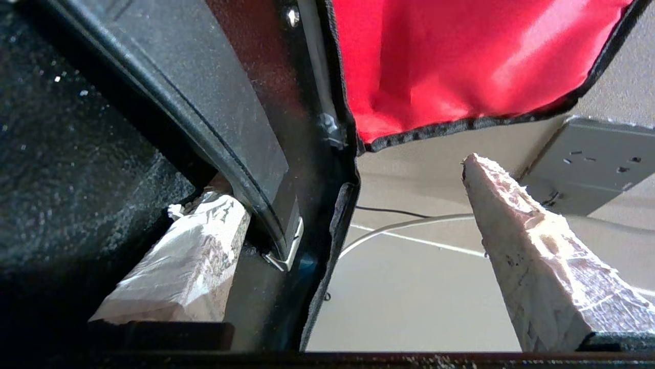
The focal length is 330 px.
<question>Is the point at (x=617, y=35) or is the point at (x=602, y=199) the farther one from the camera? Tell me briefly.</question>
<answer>The point at (x=602, y=199) lies farther out.</answer>
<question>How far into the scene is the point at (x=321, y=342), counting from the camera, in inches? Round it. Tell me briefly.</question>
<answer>23 in.</answer>
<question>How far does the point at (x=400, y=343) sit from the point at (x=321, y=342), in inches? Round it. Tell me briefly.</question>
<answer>They're about 5 in apart.</answer>
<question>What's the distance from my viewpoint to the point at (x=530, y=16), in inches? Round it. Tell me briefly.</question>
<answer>That's 8 in.</answer>
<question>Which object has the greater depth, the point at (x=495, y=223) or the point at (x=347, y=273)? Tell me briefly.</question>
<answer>Farther: the point at (x=347, y=273)</answer>
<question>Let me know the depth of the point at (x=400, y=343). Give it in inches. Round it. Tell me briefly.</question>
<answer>22 in or so.</answer>
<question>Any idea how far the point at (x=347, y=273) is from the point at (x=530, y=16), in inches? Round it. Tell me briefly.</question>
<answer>I'd say 21 in.</answer>
